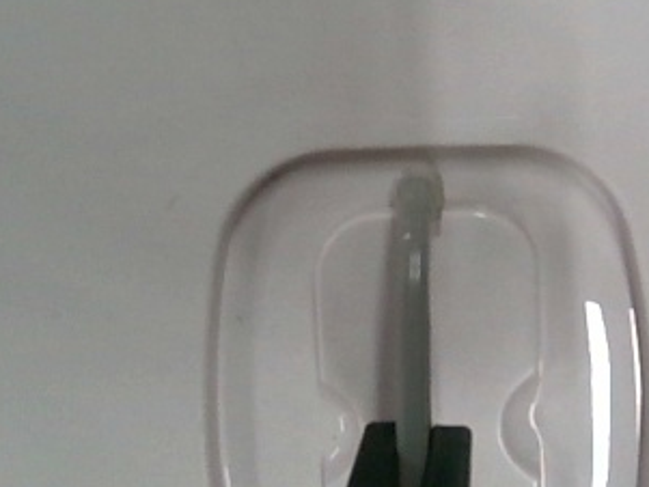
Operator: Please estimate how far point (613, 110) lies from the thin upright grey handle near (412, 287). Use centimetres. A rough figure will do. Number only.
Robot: 6
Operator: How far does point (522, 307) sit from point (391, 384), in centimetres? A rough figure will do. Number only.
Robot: 3
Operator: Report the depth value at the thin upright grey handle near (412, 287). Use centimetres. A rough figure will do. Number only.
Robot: 17
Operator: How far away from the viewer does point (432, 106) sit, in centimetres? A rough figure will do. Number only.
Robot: 17
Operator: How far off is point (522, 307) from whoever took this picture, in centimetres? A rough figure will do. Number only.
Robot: 18
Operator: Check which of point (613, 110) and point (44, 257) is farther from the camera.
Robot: point (44, 257)
